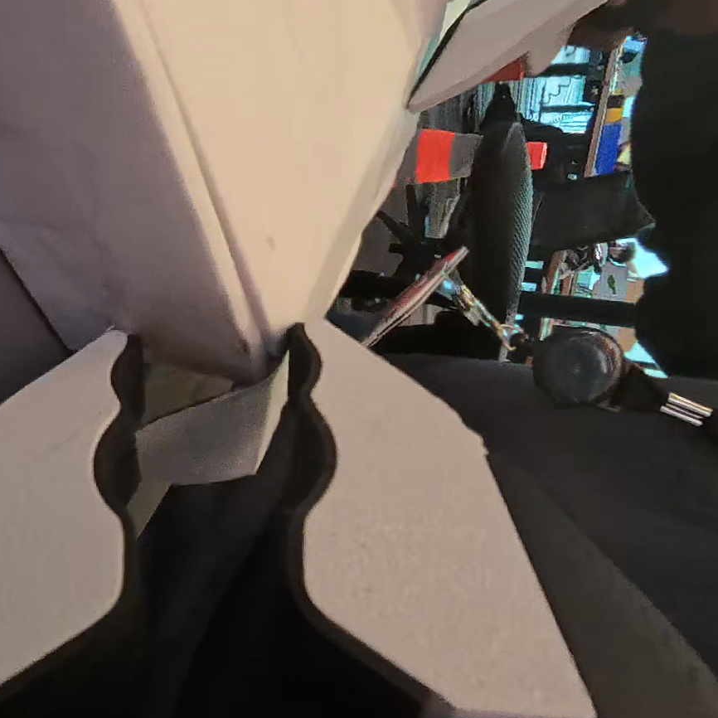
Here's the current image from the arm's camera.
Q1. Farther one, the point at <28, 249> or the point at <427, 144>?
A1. The point at <427, 144>

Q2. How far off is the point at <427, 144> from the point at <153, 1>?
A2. ~133.6 cm

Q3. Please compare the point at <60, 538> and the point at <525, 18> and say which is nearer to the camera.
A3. The point at <60, 538>

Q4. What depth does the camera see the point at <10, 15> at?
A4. ~7.9 cm

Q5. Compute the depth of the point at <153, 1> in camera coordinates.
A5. ~8.2 cm

